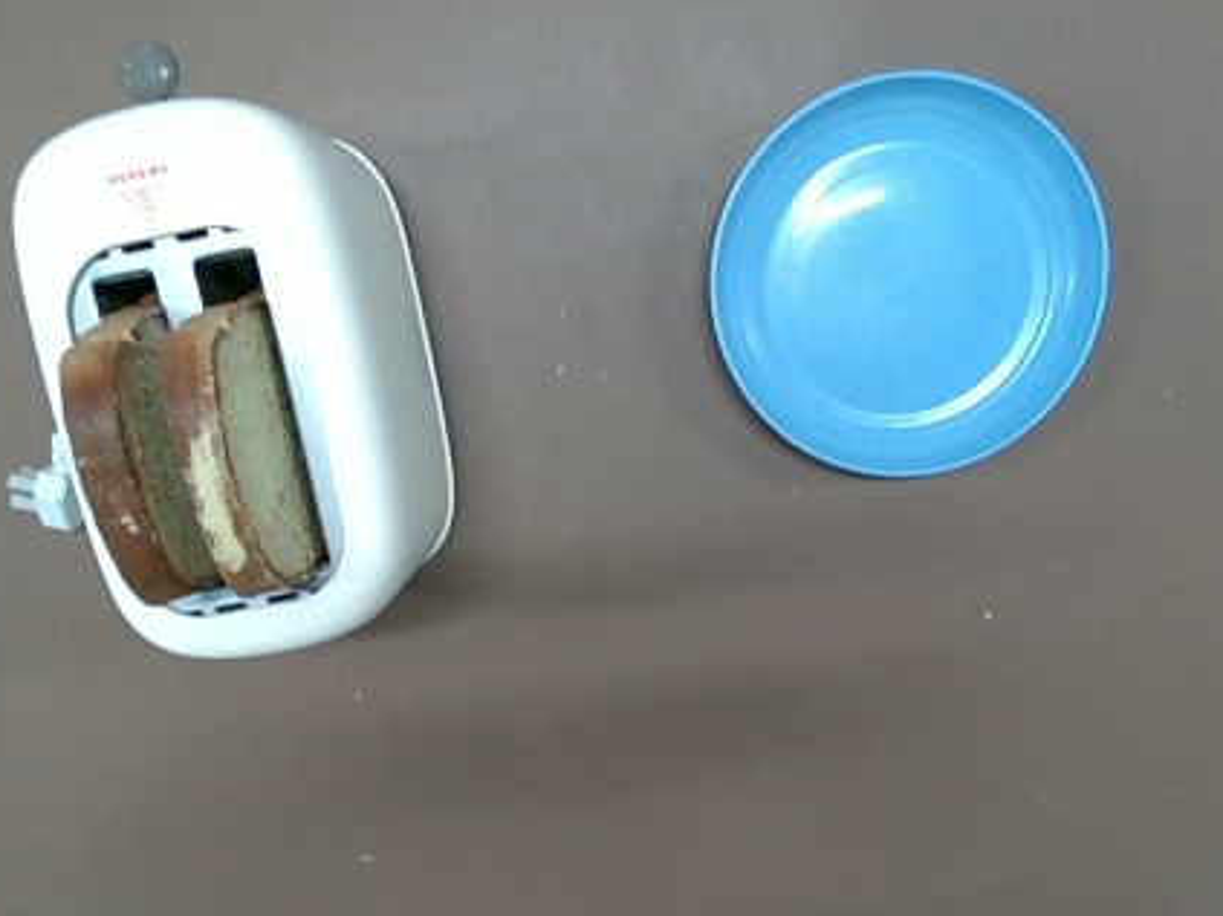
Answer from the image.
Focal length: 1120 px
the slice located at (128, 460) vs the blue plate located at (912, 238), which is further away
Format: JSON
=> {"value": "blue plate"}
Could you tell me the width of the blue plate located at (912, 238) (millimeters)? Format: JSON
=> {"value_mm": 196}
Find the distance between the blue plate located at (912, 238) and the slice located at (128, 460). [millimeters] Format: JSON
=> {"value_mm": 394}
